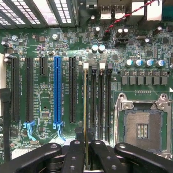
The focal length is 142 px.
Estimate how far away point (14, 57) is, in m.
0.194
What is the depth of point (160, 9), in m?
0.162
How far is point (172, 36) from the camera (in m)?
0.190
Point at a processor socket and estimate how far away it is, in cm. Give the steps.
Location: (142, 129)
Opposite edges: (114, 125), (170, 126)
Apparent size = sqrt((170 - 114)**2 + (126 - 125)**2) = 56 px
Physical size ~ 7.7 cm
Depth = focal length * physical size / apparent size = 142 * 7.7 / 56 = 19.5 cm
